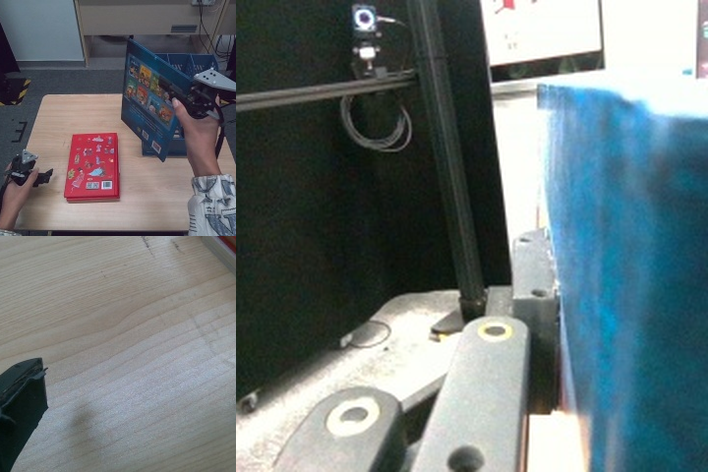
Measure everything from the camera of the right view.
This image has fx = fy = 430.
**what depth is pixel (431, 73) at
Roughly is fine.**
153 cm.

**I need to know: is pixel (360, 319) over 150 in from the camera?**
No.

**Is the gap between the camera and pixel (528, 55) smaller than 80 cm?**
No.

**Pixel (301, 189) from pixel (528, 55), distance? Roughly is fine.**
Around 95 cm.

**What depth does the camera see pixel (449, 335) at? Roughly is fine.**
The depth is 188 cm.

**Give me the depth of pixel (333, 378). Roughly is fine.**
174 cm or so.

